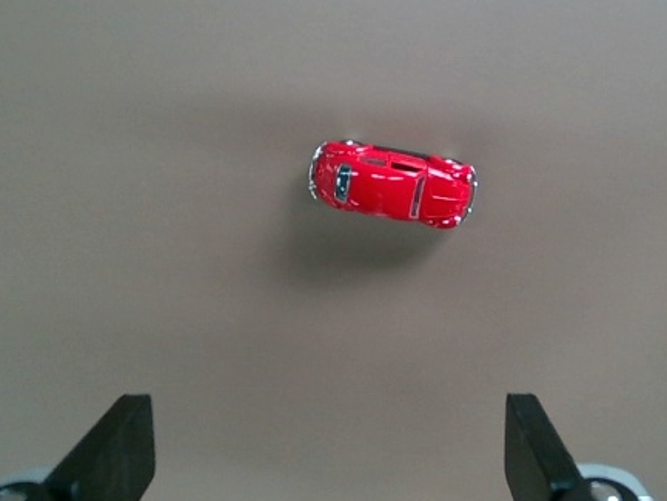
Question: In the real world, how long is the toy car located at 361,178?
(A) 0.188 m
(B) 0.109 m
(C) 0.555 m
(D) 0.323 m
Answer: (B) 0.109 m

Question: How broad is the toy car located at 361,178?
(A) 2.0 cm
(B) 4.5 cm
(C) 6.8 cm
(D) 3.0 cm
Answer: (B) 4.5 cm

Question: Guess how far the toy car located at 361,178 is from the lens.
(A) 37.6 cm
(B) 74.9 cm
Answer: (A) 37.6 cm

